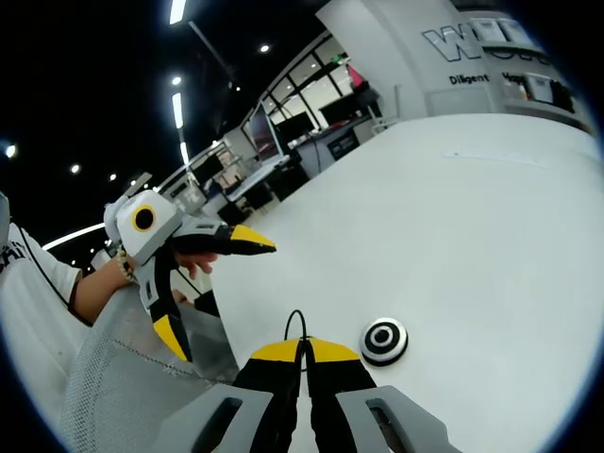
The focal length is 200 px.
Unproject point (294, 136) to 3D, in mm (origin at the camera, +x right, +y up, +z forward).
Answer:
(-124, 1385, 2397)

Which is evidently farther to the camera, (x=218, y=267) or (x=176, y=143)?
(x=176, y=143)

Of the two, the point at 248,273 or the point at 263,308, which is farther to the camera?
the point at 248,273

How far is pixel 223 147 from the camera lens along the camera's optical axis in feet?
12.948

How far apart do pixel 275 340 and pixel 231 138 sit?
4.864 m

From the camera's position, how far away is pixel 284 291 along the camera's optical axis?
0.290 m

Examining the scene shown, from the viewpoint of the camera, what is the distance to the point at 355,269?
0.253m

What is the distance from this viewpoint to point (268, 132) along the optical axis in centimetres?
66.0

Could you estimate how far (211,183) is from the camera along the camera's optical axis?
3.184 metres

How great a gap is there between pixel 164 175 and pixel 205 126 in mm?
1578

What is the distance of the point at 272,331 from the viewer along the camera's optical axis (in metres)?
0.237

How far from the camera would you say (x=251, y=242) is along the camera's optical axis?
19.3 cm

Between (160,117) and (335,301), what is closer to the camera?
(335,301)

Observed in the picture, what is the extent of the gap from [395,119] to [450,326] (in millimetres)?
2234

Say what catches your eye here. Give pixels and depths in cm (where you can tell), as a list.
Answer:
- ring (294, 326)
- wheel (384, 341): 14.1 cm

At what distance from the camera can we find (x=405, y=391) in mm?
110

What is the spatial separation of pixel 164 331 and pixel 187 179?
4774 mm

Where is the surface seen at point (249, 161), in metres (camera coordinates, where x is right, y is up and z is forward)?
(-1.142, 1.645, 3.838)
